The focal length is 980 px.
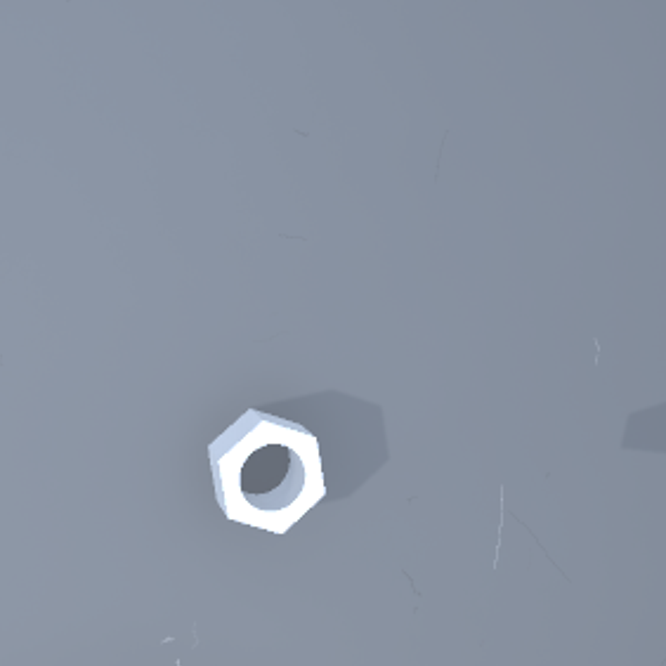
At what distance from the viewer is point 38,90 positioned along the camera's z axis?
0.172 meters

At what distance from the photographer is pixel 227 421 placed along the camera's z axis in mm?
194

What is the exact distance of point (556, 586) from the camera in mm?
224

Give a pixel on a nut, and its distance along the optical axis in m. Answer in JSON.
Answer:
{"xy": [286, 492], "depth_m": 0.195}

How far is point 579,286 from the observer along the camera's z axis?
8.47 inches

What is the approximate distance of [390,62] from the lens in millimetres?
194

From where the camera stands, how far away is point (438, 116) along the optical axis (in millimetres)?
199

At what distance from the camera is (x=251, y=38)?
0.603ft
